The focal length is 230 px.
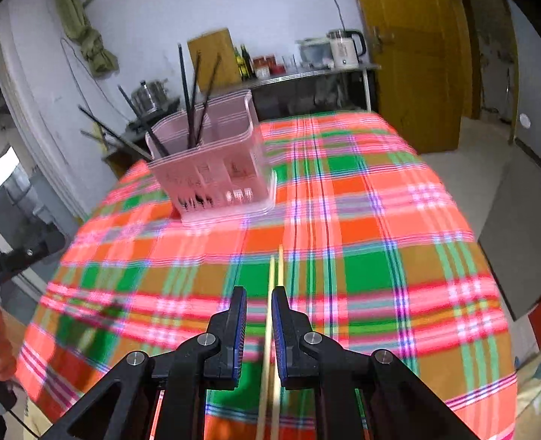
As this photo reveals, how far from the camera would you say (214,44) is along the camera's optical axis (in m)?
1.240

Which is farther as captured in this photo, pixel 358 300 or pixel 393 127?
pixel 393 127

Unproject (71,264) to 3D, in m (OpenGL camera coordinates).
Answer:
(-0.419, -0.086, -0.347)

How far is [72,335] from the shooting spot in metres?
0.215

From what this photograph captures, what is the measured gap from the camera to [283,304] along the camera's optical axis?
104mm

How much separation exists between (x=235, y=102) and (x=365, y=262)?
0.260 metres

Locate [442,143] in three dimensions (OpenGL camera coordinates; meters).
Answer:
(1.421, 0.654, -1.445)

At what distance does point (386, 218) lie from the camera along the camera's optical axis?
0.240 meters

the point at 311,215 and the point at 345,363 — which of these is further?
the point at 311,215

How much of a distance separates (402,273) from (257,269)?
0.147m

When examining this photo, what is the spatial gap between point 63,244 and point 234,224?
0.691ft

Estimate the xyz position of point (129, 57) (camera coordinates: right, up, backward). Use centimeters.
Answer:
(-104.7, 128.6, -120.4)

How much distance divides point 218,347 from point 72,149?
5.175 ft

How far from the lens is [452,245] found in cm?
18.5

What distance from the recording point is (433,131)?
4.523 feet

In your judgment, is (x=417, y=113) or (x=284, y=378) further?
(x=417, y=113)

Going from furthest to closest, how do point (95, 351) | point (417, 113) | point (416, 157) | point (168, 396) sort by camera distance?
point (417, 113) > point (416, 157) > point (95, 351) > point (168, 396)

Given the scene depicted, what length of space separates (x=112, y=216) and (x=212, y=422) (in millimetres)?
458

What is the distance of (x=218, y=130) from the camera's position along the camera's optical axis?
27.7 cm

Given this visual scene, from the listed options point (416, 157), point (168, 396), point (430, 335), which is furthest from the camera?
point (416, 157)

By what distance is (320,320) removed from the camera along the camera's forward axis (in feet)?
0.596

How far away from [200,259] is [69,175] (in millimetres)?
1372

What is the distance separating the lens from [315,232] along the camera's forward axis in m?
0.257
